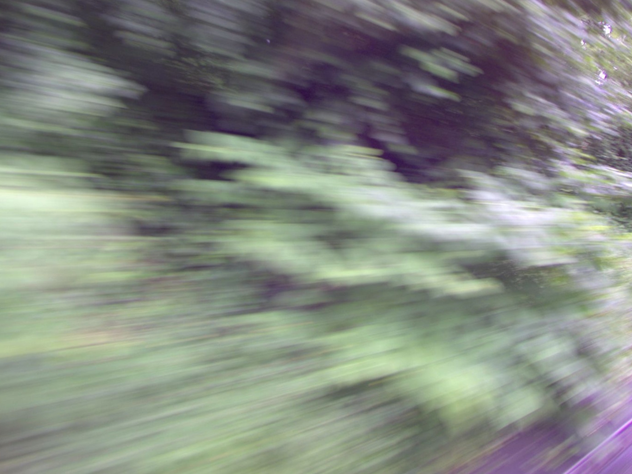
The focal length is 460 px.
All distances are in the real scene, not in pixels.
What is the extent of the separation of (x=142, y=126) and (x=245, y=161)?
1.95 meters

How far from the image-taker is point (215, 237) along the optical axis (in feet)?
10.7

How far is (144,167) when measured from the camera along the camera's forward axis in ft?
13.8

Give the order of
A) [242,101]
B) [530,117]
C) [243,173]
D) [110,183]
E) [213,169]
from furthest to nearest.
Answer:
[213,169] > [110,183] > [530,117] > [242,101] > [243,173]

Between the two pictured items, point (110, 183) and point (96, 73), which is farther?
point (110, 183)

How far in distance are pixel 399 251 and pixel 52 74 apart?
3354mm

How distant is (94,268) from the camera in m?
3.64

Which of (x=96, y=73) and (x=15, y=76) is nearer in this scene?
(x=96, y=73)

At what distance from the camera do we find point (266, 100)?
12.3ft

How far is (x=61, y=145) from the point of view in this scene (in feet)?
12.9

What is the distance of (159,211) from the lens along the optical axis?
4193 millimetres

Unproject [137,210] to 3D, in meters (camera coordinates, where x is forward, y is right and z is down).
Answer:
(4.10, -1.55, -0.23)

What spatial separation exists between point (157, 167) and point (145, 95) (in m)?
0.76

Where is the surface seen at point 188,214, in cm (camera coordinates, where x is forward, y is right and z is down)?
(454, -123, -22)

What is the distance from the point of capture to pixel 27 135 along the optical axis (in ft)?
11.5

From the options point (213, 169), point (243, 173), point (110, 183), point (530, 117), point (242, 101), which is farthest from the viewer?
point (213, 169)

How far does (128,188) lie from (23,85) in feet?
3.84

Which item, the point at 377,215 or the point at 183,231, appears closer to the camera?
the point at 377,215

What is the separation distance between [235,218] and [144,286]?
3.16 ft

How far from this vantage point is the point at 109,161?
14.2 ft

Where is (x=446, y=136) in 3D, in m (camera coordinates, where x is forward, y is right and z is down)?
(5.56, 1.62, -1.19)

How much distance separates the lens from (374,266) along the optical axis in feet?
12.1

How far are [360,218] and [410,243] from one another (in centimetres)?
36
